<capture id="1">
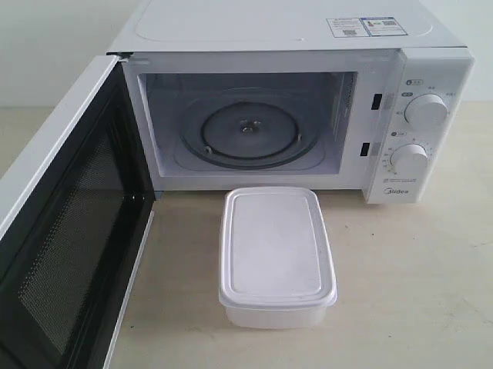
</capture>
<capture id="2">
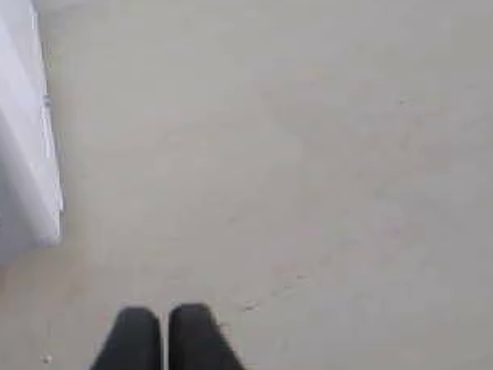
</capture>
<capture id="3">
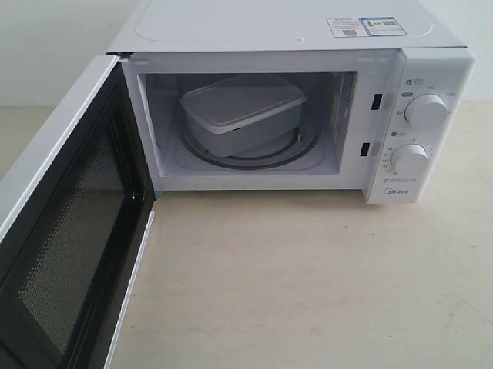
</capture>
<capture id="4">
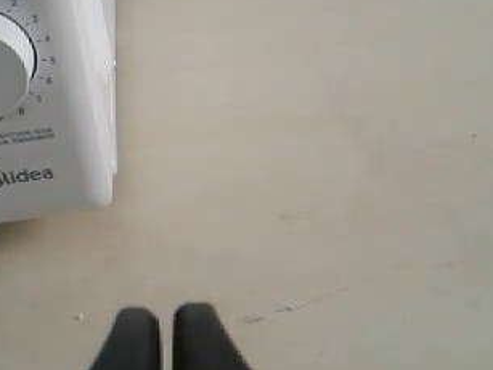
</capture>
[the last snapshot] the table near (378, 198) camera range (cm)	41.5
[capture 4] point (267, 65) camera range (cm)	53.2
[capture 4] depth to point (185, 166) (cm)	44.9
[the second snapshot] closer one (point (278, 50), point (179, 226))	point (179, 226)
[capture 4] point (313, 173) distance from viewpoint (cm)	43.6
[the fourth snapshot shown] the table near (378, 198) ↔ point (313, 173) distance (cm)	3.9
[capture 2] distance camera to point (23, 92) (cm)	39.2
